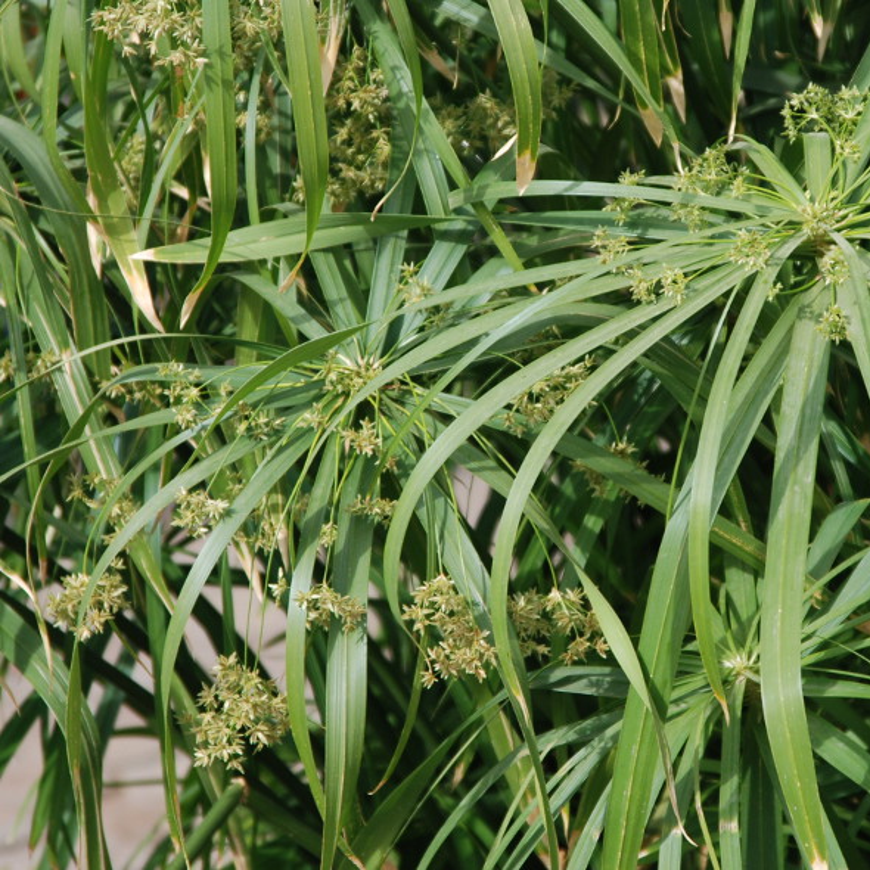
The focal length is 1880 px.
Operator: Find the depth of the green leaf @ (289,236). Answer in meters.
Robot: 0.651 meters.
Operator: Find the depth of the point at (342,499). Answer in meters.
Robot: 0.621 meters.
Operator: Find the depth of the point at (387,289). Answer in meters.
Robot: 0.678 meters.
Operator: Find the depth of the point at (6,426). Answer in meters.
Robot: 0.821 meters.
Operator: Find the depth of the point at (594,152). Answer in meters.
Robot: 0.818 meters.
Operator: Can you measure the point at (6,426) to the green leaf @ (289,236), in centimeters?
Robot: 23.6 centimeters.
